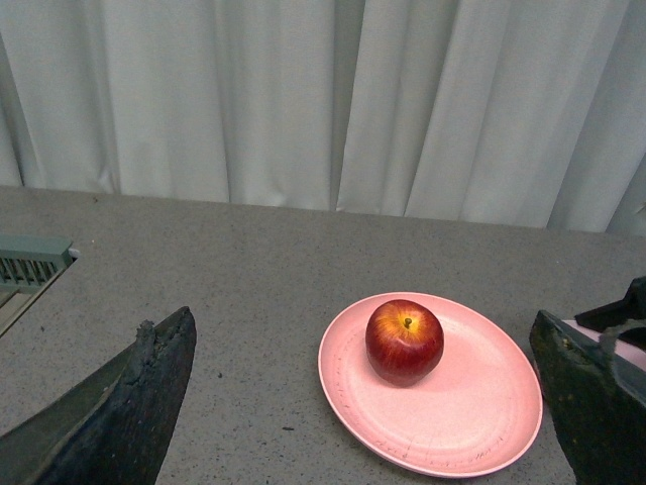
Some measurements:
Right or left: which direction should I push the plate seen at [454, 405] to close its gap with the photo's centre line? left
For a narrow frame that holds only half the photo, right or left, which half should go in so the part of the plate seen at [454, 405] is included? right
